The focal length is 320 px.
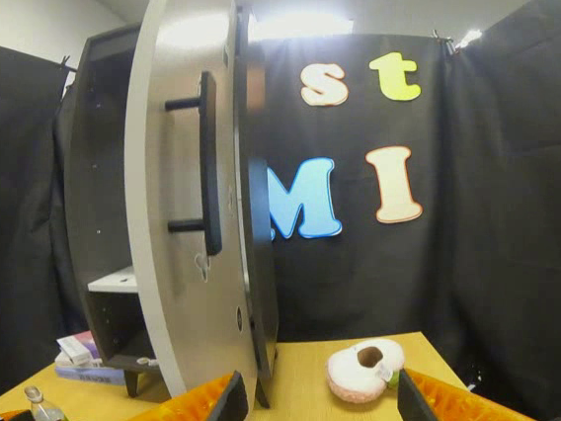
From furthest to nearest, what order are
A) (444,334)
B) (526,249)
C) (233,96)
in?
(444,334) → (526,249) → (233,96)

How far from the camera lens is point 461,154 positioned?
0.899 m

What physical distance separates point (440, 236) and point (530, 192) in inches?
13.90

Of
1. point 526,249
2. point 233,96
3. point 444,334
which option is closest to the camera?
point 233,96

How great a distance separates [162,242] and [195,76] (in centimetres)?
18.4

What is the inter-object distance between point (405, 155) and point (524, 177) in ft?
1.338

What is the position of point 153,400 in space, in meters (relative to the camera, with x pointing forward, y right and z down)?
(0.572, -0.319, 0.491)

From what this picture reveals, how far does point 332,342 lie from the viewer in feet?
2.881

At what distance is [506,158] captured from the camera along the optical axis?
719 millimetres

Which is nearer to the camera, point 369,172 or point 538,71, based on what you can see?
point 538,71

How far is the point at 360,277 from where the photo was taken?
94.3cm

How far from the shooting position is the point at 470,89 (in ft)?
2.827

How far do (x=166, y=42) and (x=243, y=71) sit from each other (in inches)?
12.42

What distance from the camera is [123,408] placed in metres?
0.531

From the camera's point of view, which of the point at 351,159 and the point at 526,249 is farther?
the point at 351,159

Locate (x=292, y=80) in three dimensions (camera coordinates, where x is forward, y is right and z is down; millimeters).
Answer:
(1065, 32, -539)

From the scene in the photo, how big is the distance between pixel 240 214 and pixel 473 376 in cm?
95.3

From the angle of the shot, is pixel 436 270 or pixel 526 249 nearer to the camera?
pixel 526 249

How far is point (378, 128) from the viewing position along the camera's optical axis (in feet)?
3.286

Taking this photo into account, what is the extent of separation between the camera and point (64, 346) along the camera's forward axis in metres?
0.682

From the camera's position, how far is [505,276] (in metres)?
0.687

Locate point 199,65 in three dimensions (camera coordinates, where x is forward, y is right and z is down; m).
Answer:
(0.284, -0.086, -0.167)

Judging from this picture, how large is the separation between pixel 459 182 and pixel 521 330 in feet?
1.840
